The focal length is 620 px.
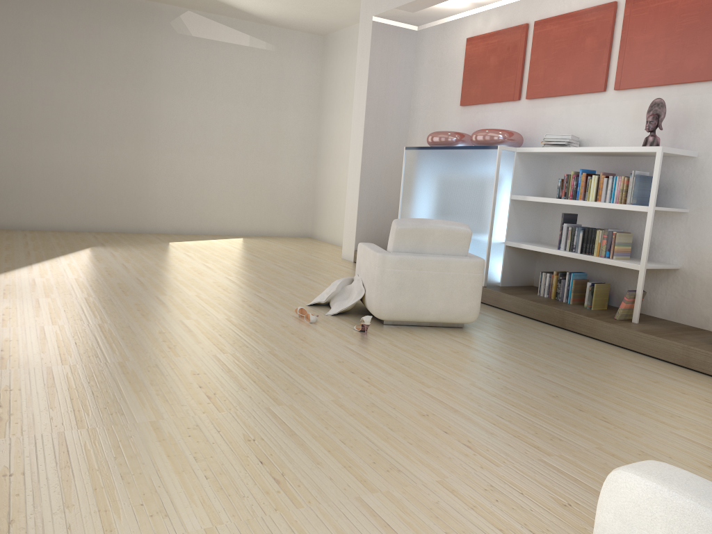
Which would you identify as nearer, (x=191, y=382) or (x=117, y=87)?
(x=191, y=382)

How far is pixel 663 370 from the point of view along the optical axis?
165 inches

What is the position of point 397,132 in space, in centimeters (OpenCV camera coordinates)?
(57, -185, 846)

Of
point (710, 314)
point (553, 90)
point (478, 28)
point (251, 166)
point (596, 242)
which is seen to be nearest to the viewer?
point (710, 314)

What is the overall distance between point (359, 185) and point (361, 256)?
10.3 ft

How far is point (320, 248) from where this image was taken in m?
9.78

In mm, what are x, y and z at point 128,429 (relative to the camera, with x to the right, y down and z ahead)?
(-966, 688, 2615)

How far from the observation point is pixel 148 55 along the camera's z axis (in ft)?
31.4

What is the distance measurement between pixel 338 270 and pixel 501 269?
2148mm

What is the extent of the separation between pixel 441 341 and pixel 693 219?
2345 mm

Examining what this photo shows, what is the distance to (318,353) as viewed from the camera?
3.96 m

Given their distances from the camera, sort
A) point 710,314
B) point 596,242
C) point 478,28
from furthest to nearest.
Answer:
point 478,28
point 596,242
point 710,314

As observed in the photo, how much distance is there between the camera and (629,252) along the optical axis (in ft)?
17.2

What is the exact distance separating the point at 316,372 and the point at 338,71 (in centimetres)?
787

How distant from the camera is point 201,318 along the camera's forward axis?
463 centimetres

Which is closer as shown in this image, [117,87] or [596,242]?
[596,242]

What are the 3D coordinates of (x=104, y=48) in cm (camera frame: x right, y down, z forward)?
(-378, -329, 927)

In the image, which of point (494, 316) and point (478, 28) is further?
point (478, 28)

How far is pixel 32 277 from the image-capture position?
18.7ft

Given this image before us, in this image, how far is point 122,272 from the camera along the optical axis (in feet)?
20.6

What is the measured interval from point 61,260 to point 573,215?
17.5 ft

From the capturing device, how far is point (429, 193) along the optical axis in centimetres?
698

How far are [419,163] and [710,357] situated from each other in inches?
152
